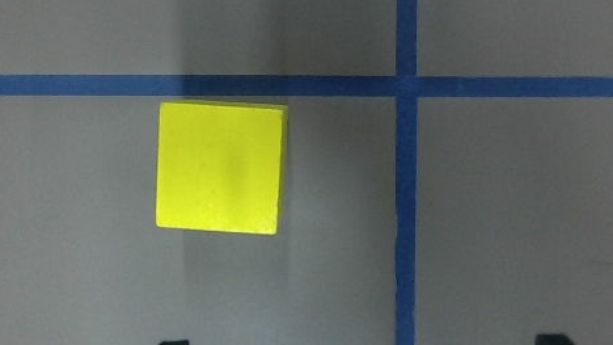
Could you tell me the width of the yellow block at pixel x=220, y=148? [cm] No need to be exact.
5 centimetres
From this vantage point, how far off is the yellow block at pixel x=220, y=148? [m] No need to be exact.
0.24 metres
